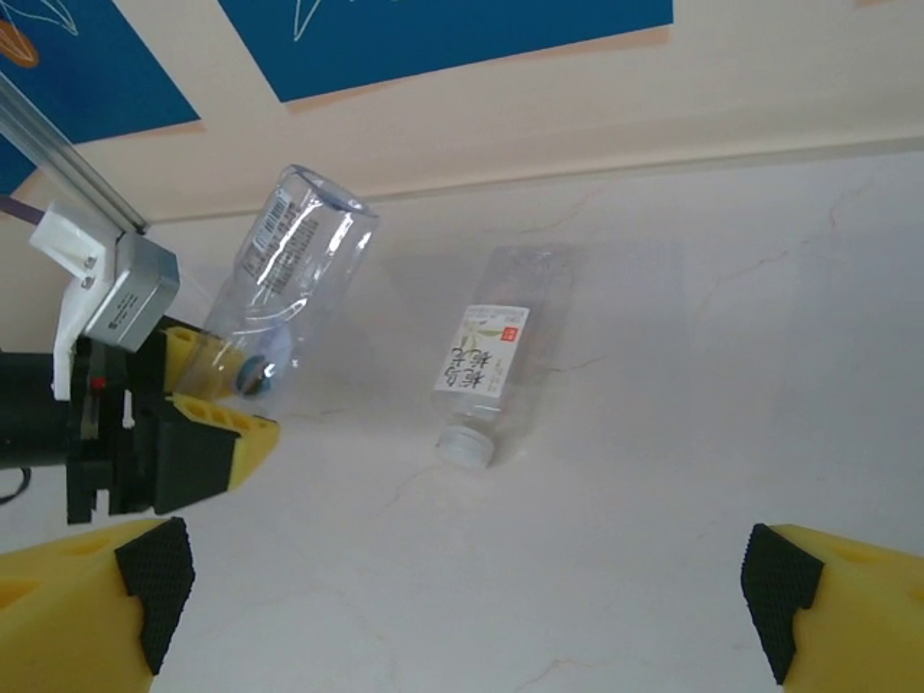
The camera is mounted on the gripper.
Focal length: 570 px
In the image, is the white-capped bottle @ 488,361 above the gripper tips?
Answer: Yep
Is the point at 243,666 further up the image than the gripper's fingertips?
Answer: Nope
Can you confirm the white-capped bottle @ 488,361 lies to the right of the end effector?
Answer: Yep
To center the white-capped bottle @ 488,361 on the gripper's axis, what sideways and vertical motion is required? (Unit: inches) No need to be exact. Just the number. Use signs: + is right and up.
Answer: 1, -5
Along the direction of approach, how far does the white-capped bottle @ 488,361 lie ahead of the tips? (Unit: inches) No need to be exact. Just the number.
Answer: 12
